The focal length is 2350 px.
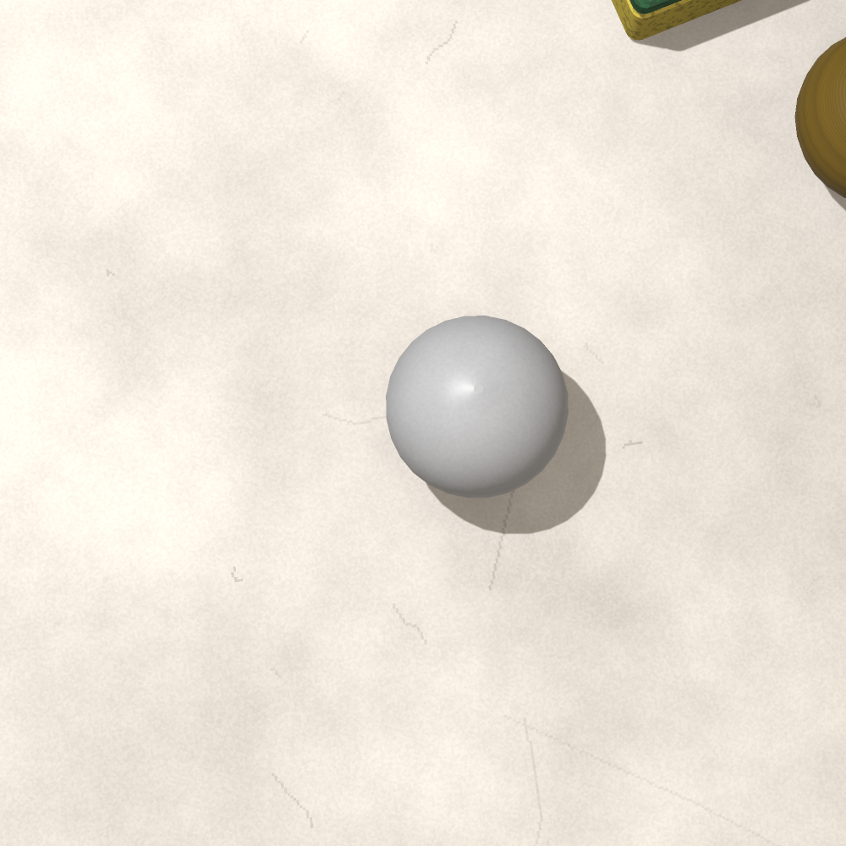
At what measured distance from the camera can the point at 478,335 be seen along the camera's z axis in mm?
537

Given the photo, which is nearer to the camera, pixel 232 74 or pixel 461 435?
pixel 461 435

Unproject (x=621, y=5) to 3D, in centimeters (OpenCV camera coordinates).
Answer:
(4.9, -10.3, 58.1)

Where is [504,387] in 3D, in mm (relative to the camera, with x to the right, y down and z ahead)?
(18, -8, 530)

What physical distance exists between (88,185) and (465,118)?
0.10 meters

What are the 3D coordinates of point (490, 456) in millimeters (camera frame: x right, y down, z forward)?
(15, 8, 533)

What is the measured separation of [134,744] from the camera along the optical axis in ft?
1.83

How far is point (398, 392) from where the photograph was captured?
54.0cm

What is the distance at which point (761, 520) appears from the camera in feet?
1.86

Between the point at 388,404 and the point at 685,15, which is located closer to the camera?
the point at 388,404

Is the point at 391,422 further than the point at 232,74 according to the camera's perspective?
No

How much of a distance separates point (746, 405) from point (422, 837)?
0.13m

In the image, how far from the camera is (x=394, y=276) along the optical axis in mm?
579

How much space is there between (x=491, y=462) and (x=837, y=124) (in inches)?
4.47

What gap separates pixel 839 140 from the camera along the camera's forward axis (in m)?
0.55

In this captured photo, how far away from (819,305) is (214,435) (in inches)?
5.96

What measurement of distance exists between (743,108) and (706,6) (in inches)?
1.06

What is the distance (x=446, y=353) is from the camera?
0.54 meters

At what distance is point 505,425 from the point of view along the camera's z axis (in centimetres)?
53.1

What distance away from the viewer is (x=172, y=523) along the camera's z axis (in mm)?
568
